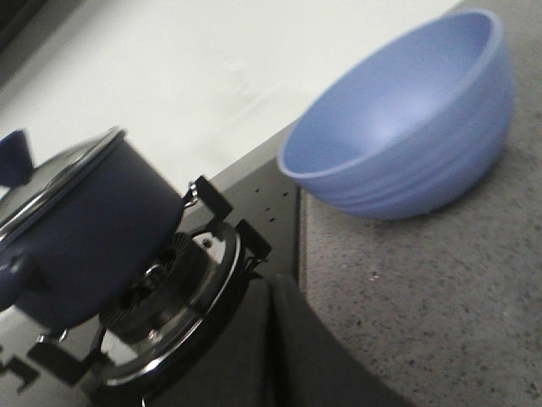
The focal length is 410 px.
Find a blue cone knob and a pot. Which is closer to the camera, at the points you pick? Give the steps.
Blue cone knob: at (15, 160), depth ≈ 31.9 cm
Pot: at (89, 216), depth ≈ 29.0 cm
Depths: 29.0 < 31.9
Closer to the camera: pot
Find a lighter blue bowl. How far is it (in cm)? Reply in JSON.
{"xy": [386, 125], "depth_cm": 33.0}
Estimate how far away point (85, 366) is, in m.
0.363
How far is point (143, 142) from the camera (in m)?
0.620
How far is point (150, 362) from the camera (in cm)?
31.9
